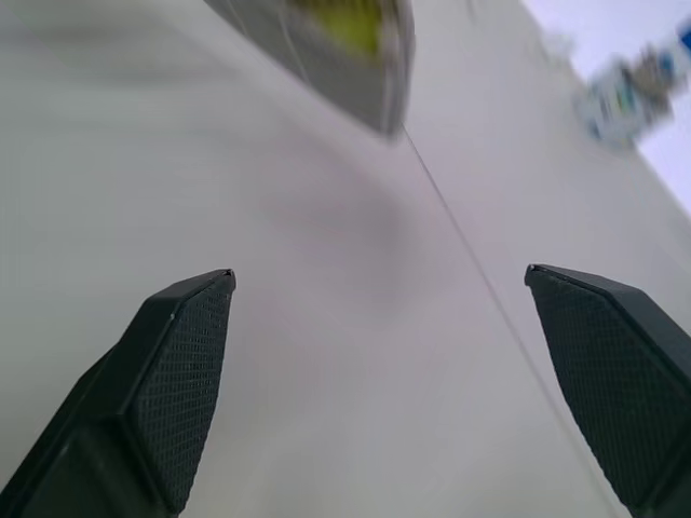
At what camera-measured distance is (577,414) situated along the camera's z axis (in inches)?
3.12

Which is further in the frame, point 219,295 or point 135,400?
point 219,295

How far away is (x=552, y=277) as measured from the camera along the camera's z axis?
9.0 centimetres

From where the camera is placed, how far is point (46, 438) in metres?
0.055

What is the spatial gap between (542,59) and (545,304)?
63.6 cm

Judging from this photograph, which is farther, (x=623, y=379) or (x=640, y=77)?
(x=640, y=77)

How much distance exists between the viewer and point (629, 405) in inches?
2.58

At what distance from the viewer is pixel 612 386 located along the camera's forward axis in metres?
0.069

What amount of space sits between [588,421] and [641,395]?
1.5 centimetres

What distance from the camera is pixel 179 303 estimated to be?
7.3 centimetres

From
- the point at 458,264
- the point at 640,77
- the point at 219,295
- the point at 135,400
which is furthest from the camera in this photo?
the point at 640,77

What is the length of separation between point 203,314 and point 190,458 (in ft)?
0.082

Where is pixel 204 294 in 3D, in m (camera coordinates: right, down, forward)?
(-0.026, 0.007, 0.082)

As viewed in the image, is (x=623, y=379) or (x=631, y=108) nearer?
(x=623, y=379)

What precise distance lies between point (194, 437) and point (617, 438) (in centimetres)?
7.1

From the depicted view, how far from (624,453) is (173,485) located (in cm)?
7.1

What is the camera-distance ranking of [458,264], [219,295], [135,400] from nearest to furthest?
[135,400] → [219,295] → [458,264]

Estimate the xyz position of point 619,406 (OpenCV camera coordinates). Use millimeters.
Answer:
(45, 24, 68)

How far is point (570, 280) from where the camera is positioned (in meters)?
0.085

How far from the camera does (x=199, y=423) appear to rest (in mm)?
77

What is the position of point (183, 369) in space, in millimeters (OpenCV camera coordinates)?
(-26, 18, 70)

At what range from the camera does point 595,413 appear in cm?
7.4
